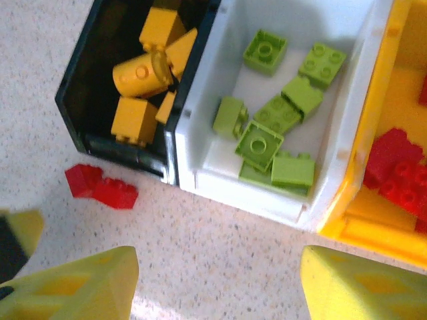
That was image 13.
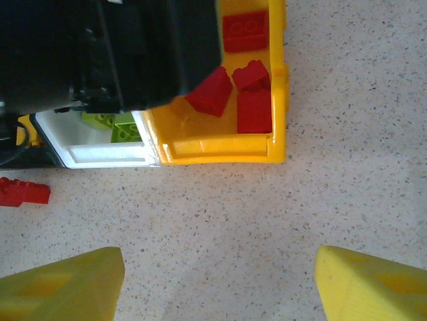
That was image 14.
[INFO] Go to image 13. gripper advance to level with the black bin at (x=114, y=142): 16.2 centimeters
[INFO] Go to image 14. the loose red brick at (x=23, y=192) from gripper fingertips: 31.4 centimeters
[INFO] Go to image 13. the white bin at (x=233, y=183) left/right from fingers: 1.4 centimeters to the right
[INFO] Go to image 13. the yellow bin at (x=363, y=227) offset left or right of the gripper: 10.7 centimeters to the right
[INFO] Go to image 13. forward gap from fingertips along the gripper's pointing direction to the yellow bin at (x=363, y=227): 8.0 centimeters
